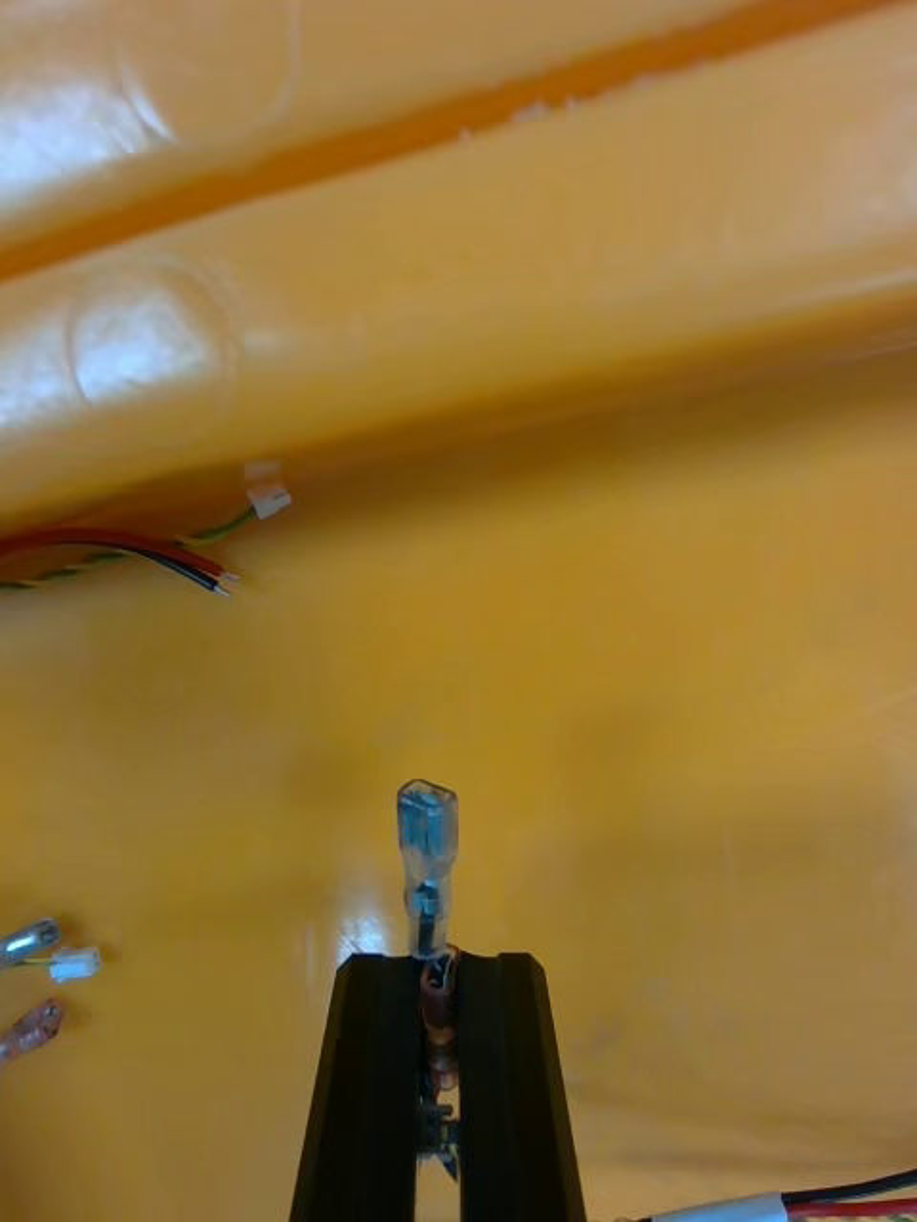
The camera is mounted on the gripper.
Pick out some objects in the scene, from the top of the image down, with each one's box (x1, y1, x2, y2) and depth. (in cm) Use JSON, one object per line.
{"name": "white wire connector", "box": [245, 462, 292, 519], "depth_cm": 11.8}
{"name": "green and yellow wire", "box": [0, 506, 256, 592], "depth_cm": 12.1}
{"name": "white wire connector", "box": [48, 947, 103, 983], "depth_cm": 14.7}
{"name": "white wire connector", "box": [651, 1193, 787, 1222], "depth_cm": 14.1}

